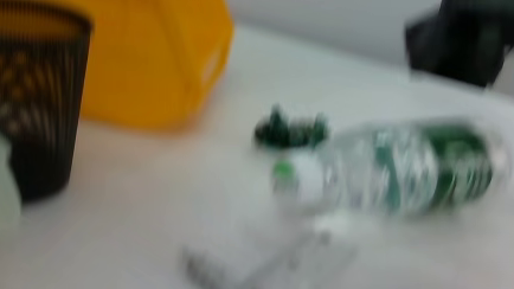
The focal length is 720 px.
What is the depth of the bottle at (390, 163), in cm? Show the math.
True span ≈ 5.7 cm
Endpoints: (388, 125), (394, 214)
Span in the image = √((394 − 388)² + (214 − 125)²) = 89 px
Depth = focal length × true span / span in the image = 720 × 5.7 / 89 = 46.1 cm
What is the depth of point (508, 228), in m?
0.489
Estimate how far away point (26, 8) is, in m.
0.443
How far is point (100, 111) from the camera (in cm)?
52.8
